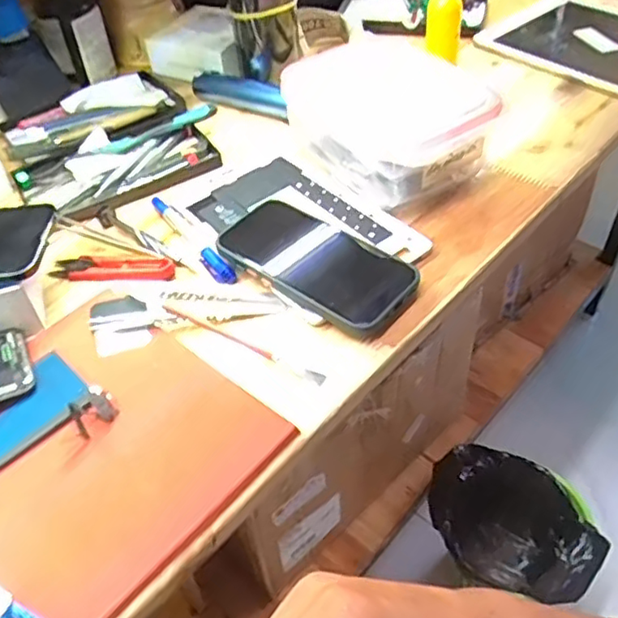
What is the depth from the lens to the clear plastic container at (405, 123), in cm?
54.5
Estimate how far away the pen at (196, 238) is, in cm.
51.5
